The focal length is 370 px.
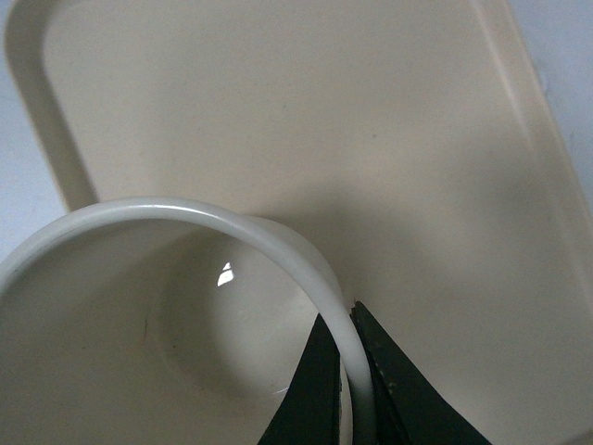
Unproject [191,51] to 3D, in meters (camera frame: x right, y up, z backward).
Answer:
(-0.051, 0.085, -0.177)

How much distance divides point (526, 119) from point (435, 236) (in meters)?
0.074

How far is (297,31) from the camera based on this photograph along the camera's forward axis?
17.9 cm

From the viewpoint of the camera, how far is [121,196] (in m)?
0.174

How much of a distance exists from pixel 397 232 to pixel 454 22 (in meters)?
0.108

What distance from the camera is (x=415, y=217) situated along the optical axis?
0.179 m

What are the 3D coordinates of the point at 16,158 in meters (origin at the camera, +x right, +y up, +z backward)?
(-0.131, 0.032, -0.171)

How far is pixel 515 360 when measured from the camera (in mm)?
179

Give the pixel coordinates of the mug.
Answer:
(140,316)

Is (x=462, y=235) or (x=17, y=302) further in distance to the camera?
(x=462, y=235)

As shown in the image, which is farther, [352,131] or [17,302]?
[352,131]

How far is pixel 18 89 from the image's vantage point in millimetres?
170

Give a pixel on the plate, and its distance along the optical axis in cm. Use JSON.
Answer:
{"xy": [306, 121], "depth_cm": 17.8}

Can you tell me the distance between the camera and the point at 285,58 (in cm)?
17.9

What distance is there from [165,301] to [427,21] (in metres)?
0.183

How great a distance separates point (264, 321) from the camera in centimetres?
16.5

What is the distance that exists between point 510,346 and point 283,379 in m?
0.112

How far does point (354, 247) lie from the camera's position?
177 millimetres
